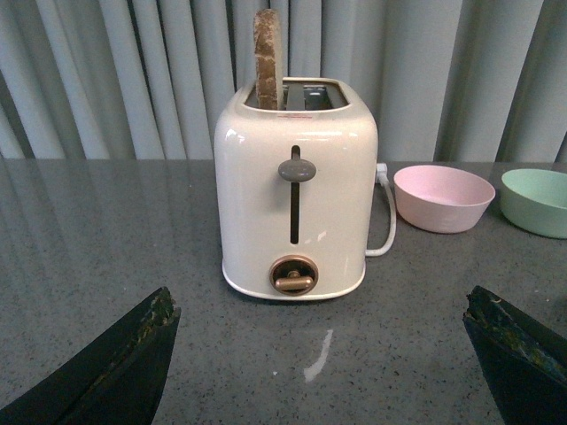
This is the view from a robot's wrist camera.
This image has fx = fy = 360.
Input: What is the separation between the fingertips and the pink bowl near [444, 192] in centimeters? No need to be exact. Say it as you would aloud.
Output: forty-four centimetres
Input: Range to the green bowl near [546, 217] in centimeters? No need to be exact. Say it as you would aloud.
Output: forty centimetres
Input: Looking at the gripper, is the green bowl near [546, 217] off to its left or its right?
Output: right
